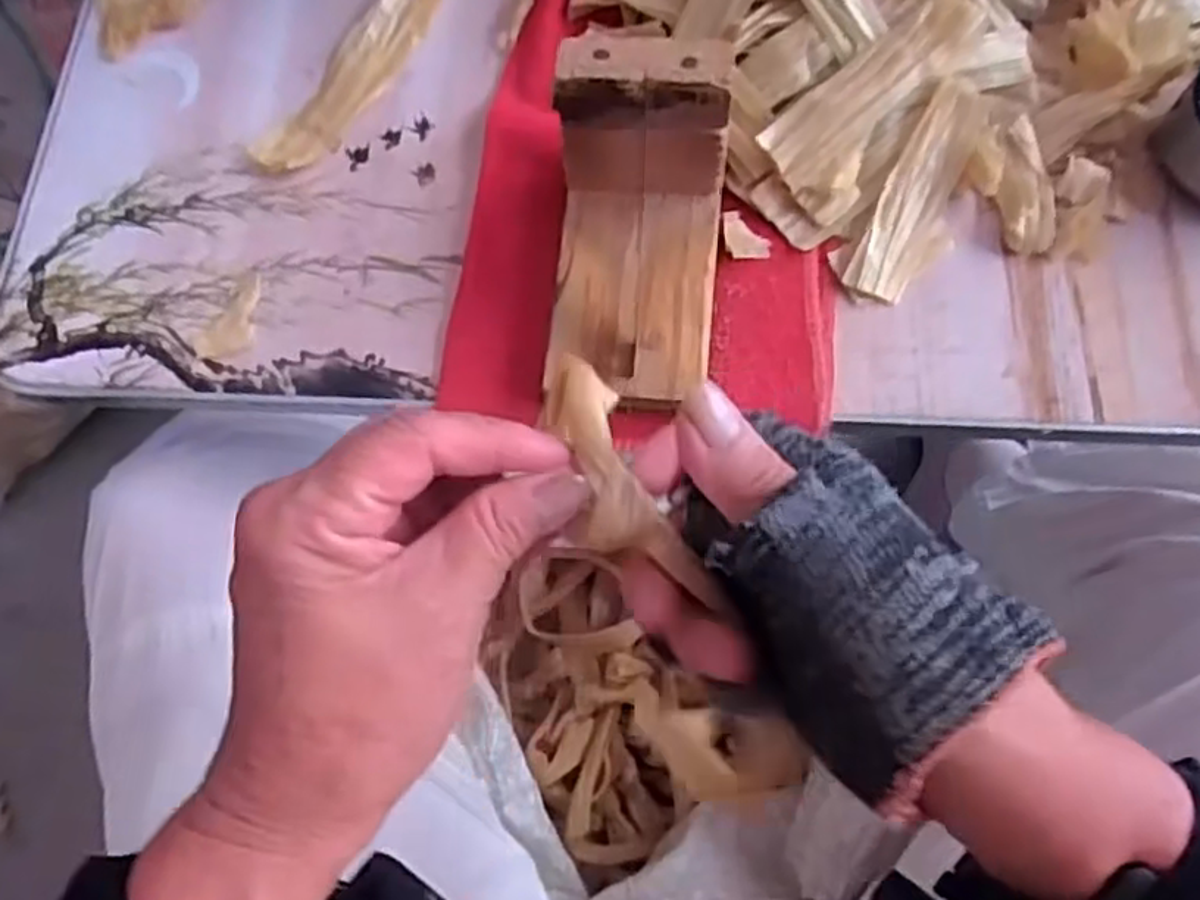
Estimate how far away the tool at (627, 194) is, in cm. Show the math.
Edge pixels: (656, 37), (625, 401)
Real span parallel to the image plane ≈ 12.8 cm
Apparent span = √((656 − 625)² + (401 − 37)²) = 365 px
Focal length ≈ 920 px
Distance = focal length × real span / apparent span = 920 × 12.8 / 365 = 32.3 cm
